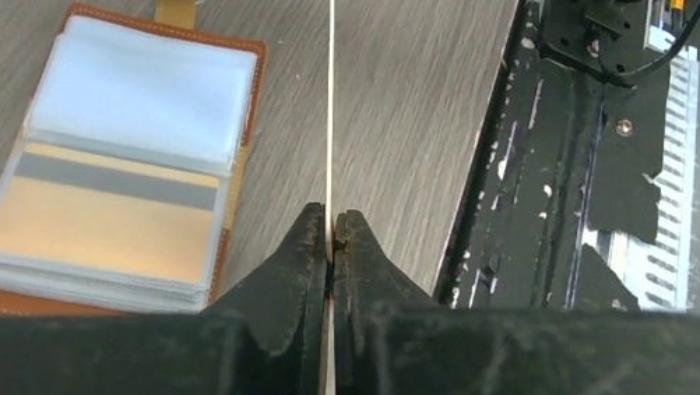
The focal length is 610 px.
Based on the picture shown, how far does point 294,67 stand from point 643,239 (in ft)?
0.715

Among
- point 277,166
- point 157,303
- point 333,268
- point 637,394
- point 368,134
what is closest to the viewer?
point 637,394

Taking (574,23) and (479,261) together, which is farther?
(574,23)

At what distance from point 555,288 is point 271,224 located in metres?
0.150

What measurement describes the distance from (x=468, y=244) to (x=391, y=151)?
63mm

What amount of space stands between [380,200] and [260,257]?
0.227 ft

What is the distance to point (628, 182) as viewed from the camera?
356mm

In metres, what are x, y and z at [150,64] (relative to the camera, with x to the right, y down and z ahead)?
(-0.098, -0.065, 0.289)

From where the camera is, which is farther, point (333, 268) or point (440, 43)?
point (440, 43)

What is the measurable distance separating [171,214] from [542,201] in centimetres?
19.9

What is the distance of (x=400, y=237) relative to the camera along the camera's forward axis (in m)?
0.307

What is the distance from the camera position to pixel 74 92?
0.274 meters

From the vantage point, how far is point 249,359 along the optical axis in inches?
1.67

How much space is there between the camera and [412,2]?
36.9 centimetres

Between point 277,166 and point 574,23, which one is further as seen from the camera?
point 574,23

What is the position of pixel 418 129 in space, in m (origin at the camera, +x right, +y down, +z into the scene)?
(0.038, -0.038, 0.334)

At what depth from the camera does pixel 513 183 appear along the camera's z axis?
1.106ft

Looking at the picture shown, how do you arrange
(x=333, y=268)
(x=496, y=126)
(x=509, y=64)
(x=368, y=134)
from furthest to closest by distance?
(x=509, y=64)
(x=496, y=126)
(x=368, y=134)
(x=333, y=268)

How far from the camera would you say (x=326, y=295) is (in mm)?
93

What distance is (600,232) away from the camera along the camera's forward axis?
338 mm

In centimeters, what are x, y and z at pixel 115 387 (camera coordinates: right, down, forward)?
(-1.2, 1.0, 3.2)

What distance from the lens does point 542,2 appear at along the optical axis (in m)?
0.399

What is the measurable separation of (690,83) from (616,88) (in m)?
0.064
